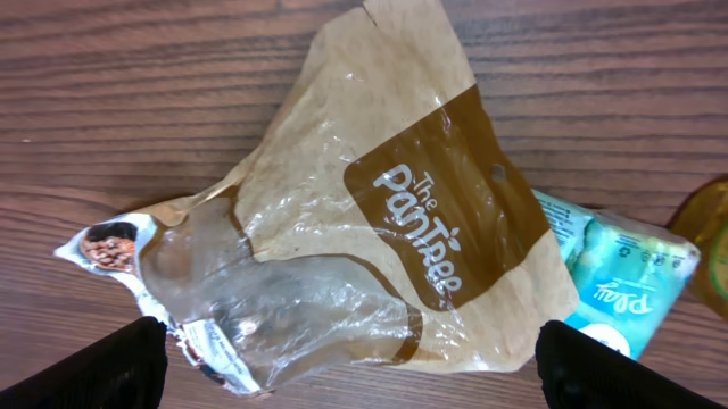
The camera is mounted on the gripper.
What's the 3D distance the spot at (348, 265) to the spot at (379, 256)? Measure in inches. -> 0.6
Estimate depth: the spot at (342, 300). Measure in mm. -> 159
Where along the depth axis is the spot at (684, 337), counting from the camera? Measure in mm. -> 204
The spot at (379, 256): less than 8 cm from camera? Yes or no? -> no
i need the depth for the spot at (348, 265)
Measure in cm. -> 15.0
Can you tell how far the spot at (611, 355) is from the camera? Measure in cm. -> 7.2
